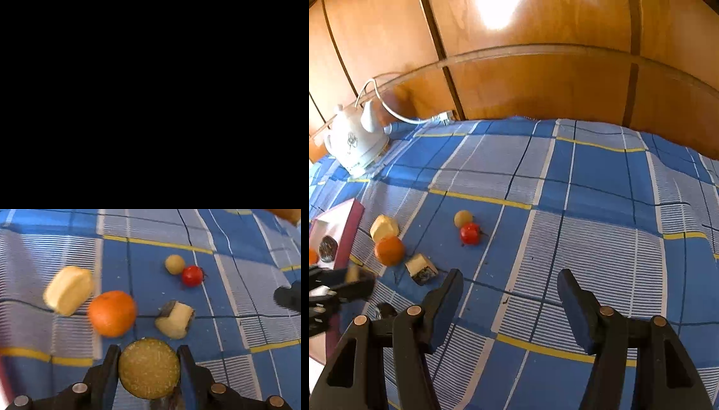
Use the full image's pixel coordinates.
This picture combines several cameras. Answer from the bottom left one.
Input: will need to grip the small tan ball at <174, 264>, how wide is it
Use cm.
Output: 2.5
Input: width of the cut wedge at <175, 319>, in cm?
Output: 3.1
